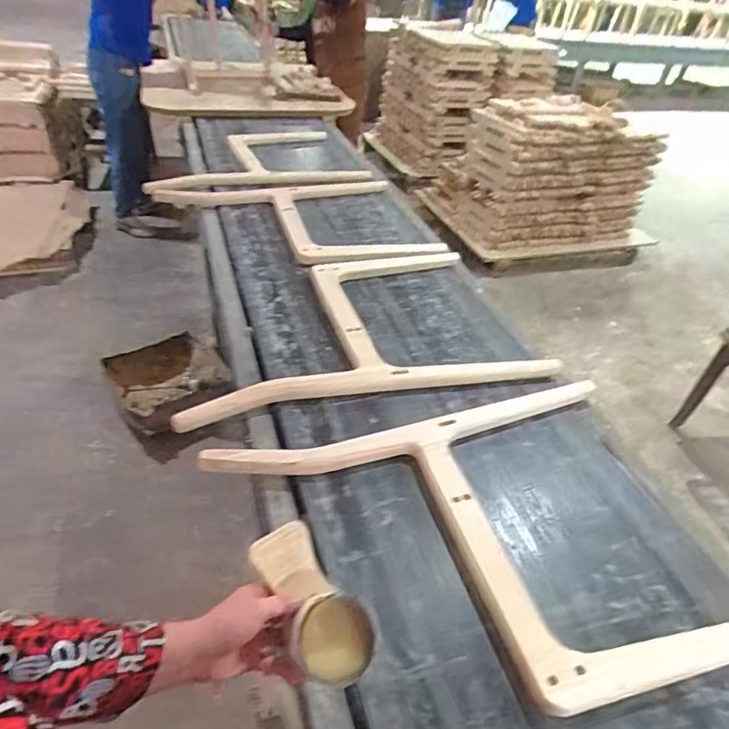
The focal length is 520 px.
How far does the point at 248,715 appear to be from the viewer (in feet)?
3.910

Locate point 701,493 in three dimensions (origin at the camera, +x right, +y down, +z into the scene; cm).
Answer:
(121.9, 46.6, 188.7)

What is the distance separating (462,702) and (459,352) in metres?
0.719

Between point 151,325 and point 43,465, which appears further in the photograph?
point 151,325

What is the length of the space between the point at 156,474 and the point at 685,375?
2298mm

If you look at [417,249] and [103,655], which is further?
[417,249]

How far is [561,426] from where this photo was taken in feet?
3.353

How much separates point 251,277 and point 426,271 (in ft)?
1.564

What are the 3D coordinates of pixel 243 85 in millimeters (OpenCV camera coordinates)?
(-555, -1276, 2382)

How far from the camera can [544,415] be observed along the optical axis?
103.7cm

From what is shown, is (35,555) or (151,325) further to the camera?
(151,325)

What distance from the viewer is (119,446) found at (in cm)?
171.7

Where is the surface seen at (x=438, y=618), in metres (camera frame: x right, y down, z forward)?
(0.101, 0.345, 0.708)

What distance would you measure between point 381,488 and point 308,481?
12.3cm

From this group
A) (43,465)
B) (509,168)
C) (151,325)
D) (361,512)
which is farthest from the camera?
(509,168)

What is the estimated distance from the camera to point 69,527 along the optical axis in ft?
5.029

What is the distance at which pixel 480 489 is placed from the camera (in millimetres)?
878

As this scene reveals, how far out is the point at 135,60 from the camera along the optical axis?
2.172m

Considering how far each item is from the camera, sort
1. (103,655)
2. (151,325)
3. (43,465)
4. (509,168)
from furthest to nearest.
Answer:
1. (509,168)
2. (151,325)
3. (43,465)
4. (103,655)

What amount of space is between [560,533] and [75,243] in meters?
2.559

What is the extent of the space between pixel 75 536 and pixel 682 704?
1.508 m

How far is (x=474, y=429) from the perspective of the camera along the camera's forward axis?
38.68 inches

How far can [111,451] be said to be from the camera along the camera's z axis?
171.2cm
